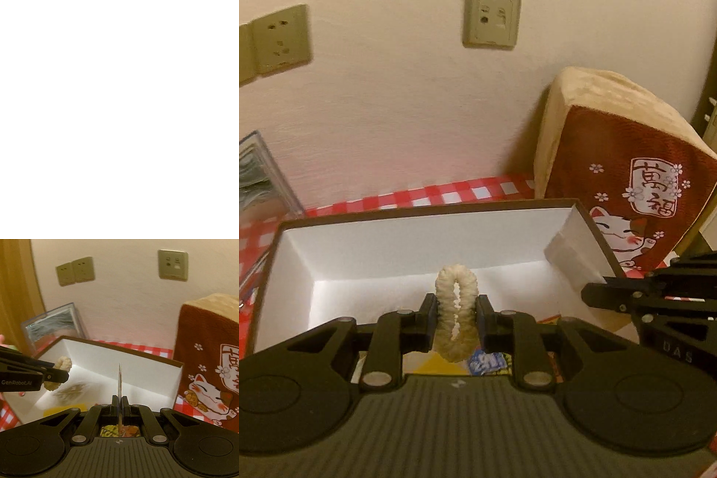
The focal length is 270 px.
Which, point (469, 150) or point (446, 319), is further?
point (469, 150)

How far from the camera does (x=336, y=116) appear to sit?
1.087ft

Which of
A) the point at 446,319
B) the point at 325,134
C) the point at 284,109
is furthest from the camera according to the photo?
the point at 325,134

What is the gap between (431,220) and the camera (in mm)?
282

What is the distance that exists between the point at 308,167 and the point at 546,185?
1.178 feet

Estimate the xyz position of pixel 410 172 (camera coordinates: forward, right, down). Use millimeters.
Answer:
(451, -115, -113)

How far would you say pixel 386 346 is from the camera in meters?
0.07

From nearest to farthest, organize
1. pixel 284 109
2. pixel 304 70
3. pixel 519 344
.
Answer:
pixel 519 344 → pixel 304 70 → pixel 284 109

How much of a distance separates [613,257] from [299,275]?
350 millimetres

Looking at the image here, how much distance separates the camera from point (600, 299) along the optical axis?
177mm

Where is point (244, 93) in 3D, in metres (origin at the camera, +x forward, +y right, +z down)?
(0.235, -0.324, -0.206)

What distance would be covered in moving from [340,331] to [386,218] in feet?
0.66

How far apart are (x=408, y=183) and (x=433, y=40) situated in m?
0.25

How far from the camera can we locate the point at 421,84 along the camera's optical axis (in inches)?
13.68

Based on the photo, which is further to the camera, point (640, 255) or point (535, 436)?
point (640, 255)

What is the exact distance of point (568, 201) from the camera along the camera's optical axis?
0.995 ft

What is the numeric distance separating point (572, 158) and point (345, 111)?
0.32 meters

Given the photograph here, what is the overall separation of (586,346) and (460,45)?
398 mm

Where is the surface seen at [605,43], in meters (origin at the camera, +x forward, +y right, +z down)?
(0.371, 0.244, -0.356)

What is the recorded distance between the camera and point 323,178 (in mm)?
394

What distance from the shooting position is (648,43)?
38.5 cm

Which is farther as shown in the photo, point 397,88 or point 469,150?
point 469,150

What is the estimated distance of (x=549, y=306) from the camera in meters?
0.34
